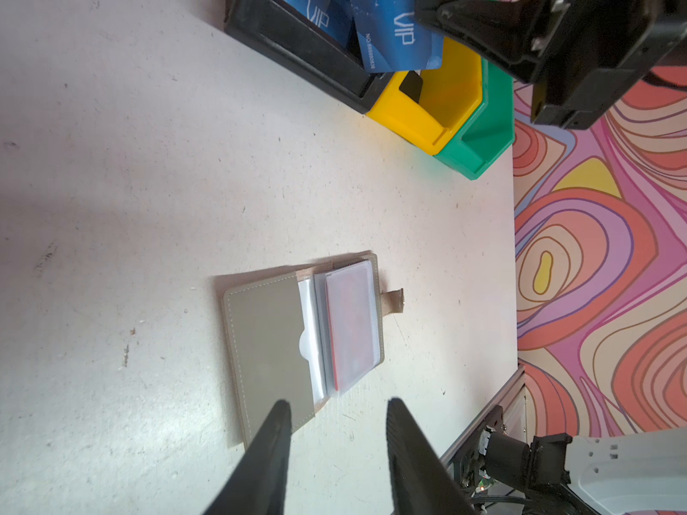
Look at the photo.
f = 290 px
Of the surface at <588, 291> and the surface at <405, 236>, which one is farther from the camera?
a. the surface at <405, 236> b. the surface at <588, 291>
b

Of the surface at <58, 219> and the surface at <358, 168>, which one is farther from the camera?
a. the surface at <58, 219> b. the surface at <358, 168>
b

Of the surface at <2, 34> and the surface at <434, 220>, which one is farther from the camera?
a. the surface at <434, 220> b. the surface at <2, 34>
a

